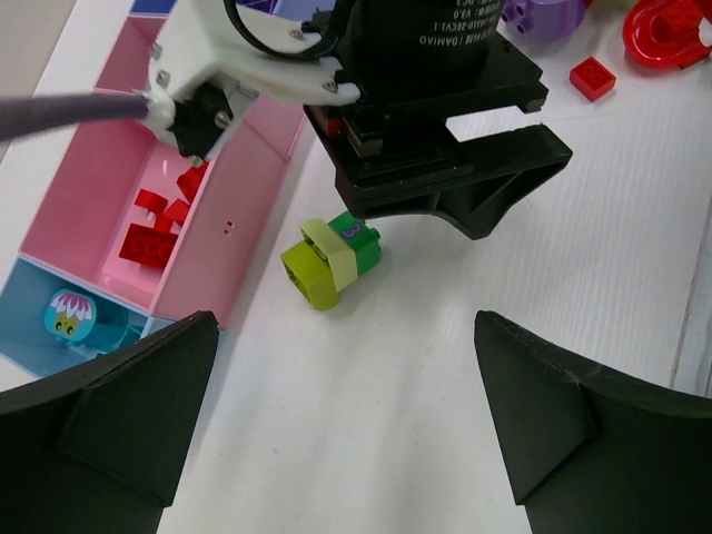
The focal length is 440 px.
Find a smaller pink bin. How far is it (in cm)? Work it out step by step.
Location: (112, 160)
Opposite edges: (68, 149), (263, 226)
Span in the image = √((263 − 68)² + (226 − 149)²) = 210 px
Real span ≈ 17.9 cm
Distance = focal length × real span ÷ span in the image = 440 × 17.9 ÷ 210 = 37.5 cm
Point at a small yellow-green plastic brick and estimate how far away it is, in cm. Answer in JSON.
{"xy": [307, 272], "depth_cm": 27.8}
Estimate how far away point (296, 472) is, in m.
0.295
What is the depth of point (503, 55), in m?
0.178
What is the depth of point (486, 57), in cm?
17.5
